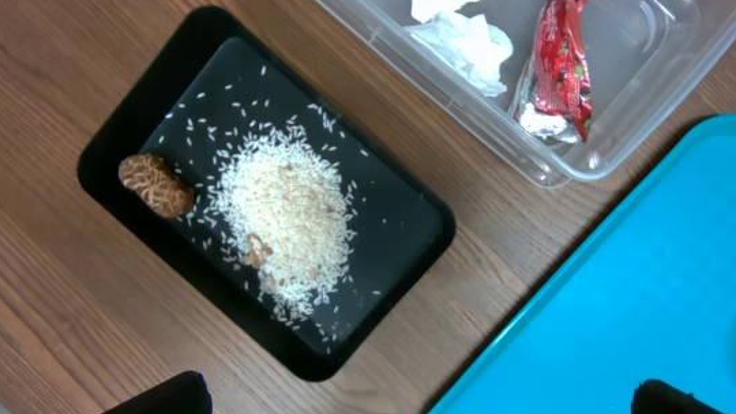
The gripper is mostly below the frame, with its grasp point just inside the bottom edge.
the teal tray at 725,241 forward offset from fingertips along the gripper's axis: 10.4 inches.
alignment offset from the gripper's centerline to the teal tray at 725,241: 10.1 inches to the right, 3.6 inches down.
